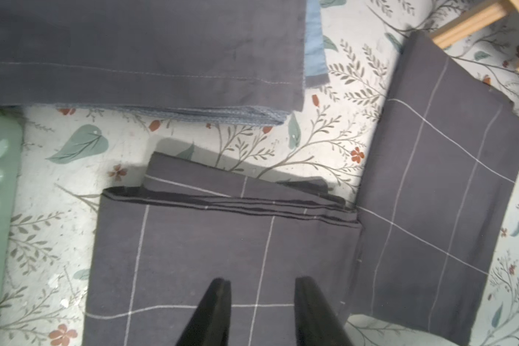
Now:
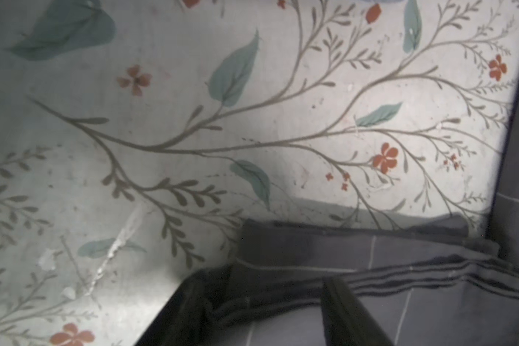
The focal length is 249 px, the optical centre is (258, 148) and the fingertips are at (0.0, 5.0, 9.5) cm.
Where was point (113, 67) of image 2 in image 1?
[105, 165]
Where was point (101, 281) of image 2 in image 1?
[85, 296]
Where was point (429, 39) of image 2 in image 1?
[306, 140]
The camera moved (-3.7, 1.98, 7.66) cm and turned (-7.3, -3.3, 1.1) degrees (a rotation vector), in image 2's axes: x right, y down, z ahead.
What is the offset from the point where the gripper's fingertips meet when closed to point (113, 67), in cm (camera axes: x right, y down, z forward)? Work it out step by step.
Same point in image 1: (105, 165)
Lens distortion: small, but non-square pixels can throw off triangulation
Depth ≈ 9.2 cm
Right of the camera ≈ -5.4 cm
Down from the camera ≈ -2.8 cm
Offset = (right, down, depth) - fingertips = (-5.4, -2.8, 9.2) - (0.0, 5.0, 9.5) = (-5.4, -7.8, -0.3) cm
Is that point where the fingertips would close? no
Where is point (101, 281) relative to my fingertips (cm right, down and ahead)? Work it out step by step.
Same point in image 1: (85, 296)
Lens distortion: small, but non-square pixels can throw off triangulation
Depth ≈ 10.1 cm
Right of the camera ≈ -6.4 cm
Down from the camera ≈ 5.1 cm
Offset = (right, down, depth) - fingertips = (-6.4, 5.1, 10.1) - (0.0, 5.0, 9.5) = (-6.4, 0.1, 0.6) cm
Is that point where the fingertips would close? no
